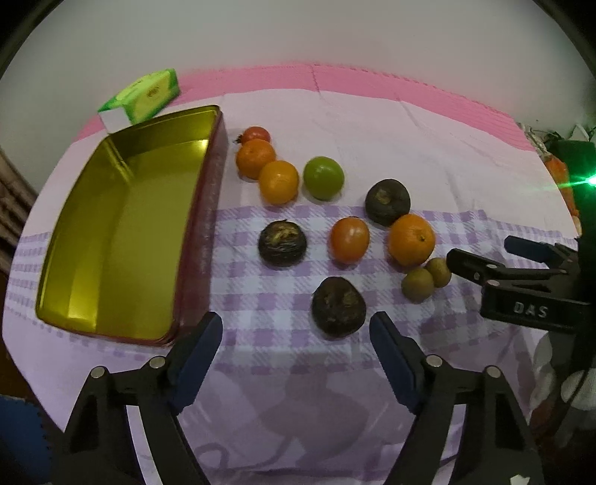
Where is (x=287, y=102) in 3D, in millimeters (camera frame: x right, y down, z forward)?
(-15, -205, 293)

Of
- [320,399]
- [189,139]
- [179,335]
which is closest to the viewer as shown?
[179,335]

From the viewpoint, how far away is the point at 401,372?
0.223ft

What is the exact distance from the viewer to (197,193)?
0.146m

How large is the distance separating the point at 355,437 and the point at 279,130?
31.2 centimetres

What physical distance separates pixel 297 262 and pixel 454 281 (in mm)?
142

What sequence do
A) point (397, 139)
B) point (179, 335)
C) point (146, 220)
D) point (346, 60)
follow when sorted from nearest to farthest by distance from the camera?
point (179, 335) < point (146, 220) < point (397, 139) < point (346, 60)

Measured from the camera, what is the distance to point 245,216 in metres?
0.193

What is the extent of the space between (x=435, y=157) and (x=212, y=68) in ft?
1.534

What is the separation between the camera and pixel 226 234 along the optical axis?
0.186 m

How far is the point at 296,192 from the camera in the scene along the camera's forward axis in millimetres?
193

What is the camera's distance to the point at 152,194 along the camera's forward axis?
0.205m

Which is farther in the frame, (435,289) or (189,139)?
(189,139)

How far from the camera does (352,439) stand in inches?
4.37

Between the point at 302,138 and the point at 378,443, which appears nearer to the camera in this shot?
the point at 378,443

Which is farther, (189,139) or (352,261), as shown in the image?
(189,139)

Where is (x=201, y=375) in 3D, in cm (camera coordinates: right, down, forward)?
(-3.8, 5.2, 7.5)

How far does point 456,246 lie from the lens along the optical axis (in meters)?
0.187

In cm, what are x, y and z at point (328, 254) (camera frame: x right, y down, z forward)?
(2.3, 0.9, 17.9)

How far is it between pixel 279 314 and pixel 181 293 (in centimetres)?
7.0

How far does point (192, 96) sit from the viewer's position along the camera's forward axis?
1.056 ft

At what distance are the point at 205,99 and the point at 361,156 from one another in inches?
10.79

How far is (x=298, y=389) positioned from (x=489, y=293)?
129 mm
